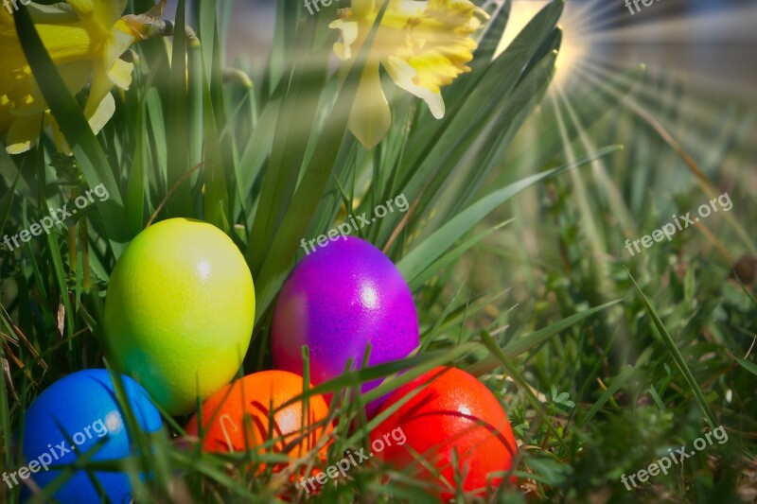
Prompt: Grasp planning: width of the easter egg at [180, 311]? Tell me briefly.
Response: Something like 45 mm.

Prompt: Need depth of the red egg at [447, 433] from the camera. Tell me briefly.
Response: I'd say 325 mm.

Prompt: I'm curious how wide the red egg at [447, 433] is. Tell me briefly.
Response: About 42 mm.

